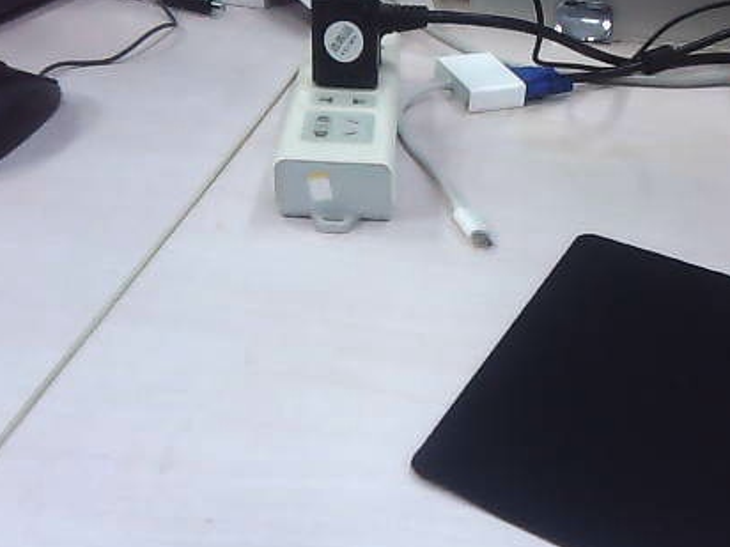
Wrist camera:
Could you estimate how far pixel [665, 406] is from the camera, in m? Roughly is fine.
Looks like 0.29 m.
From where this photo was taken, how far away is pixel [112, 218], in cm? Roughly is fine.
Depth: 40 cm.
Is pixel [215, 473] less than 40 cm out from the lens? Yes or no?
Yes.
